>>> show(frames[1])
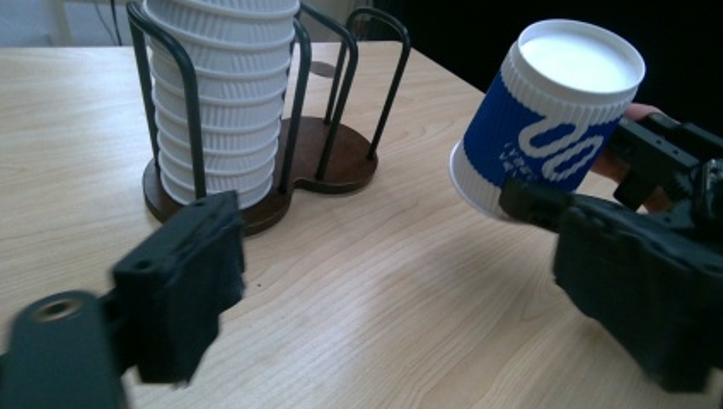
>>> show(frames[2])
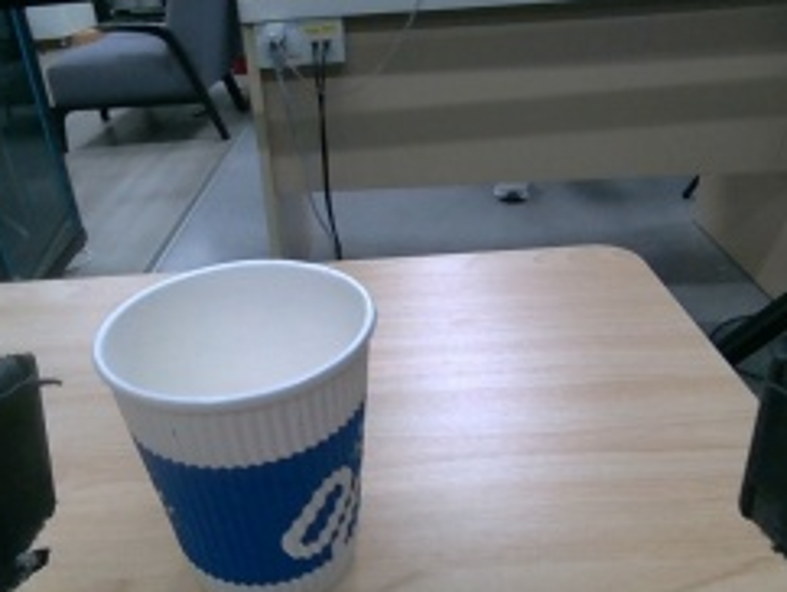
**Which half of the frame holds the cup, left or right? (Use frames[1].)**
Right

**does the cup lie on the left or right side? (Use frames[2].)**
Left

